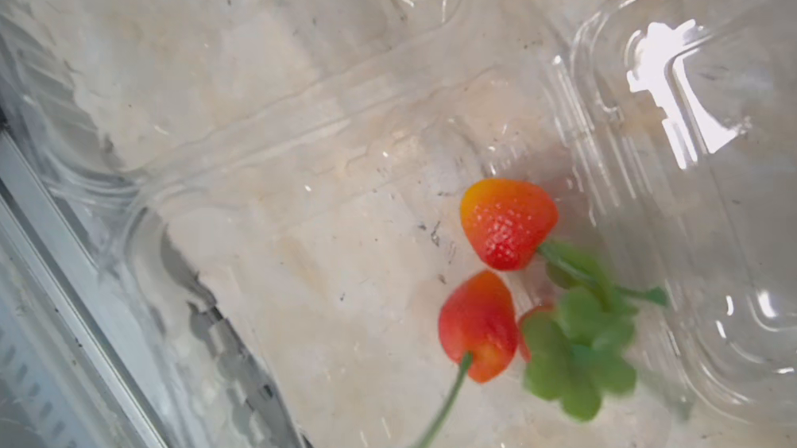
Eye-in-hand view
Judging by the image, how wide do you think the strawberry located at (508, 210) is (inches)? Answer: approximately 0.9 inches
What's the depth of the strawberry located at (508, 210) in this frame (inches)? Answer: approximately 5.2 inches
